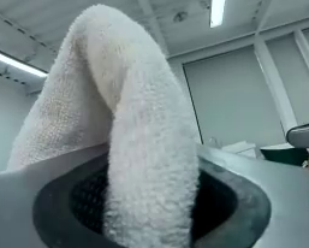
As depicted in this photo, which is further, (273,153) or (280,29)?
(280,29)

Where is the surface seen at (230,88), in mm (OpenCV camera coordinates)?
(1679, -702, 3844)

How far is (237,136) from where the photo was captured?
12.634 ft

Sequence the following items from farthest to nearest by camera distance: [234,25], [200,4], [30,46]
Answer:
[234,25] > [30,46] > [200,4]

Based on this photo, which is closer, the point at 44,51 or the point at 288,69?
the point at 44,51

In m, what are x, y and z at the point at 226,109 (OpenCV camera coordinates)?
(1.553, -0.236, 3.875)

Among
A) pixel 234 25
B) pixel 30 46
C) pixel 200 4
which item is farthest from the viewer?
pixel 234 25

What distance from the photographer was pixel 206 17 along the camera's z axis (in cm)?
286.2

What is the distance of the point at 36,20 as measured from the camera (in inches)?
81.14

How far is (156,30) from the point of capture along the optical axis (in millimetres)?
2652

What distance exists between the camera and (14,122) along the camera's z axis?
439.0 centimetres

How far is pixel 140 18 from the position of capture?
2.541m

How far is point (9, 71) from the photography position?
3.614 m

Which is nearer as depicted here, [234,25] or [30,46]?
[30,46]

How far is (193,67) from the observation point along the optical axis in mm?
3967

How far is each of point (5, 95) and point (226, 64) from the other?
5.639 metres

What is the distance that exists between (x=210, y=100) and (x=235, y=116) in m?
0.619

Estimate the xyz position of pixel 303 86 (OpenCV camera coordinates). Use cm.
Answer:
(343.0, -58.5, 352.5)

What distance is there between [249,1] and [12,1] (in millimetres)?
3850

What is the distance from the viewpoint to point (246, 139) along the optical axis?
150.80 inches

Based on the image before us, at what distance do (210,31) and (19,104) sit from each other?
5.378 meters

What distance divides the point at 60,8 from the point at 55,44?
1089 millimetres

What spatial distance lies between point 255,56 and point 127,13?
3.112m
